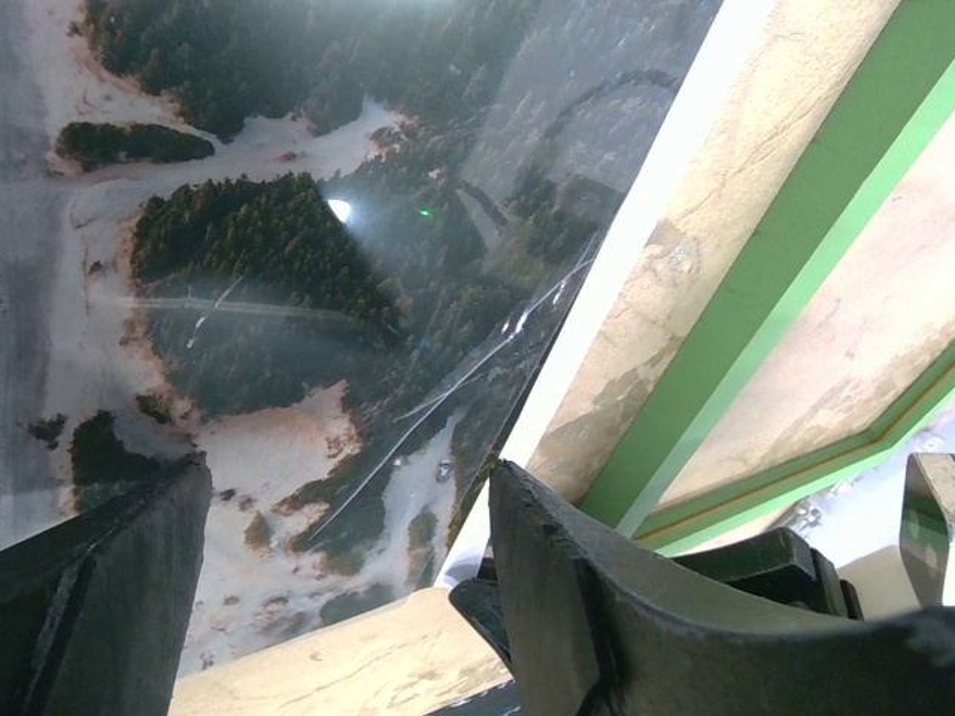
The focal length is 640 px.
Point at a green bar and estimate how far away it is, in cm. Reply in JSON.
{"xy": [939, 41], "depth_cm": 15.3}
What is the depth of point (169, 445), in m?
0.138
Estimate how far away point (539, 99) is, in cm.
12.3
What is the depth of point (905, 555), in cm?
20.1
